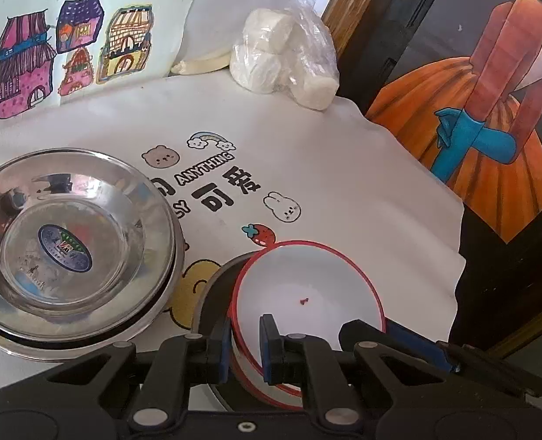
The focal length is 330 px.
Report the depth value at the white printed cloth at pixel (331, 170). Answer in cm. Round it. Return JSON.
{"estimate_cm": 43}
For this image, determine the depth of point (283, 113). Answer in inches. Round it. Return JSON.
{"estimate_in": 20}
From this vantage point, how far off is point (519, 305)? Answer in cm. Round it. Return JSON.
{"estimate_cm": 79}
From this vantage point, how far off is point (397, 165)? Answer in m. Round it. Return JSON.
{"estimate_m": 0.56}
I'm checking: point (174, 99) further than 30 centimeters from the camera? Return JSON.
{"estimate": true}
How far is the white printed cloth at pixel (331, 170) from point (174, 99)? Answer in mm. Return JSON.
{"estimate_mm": 227}
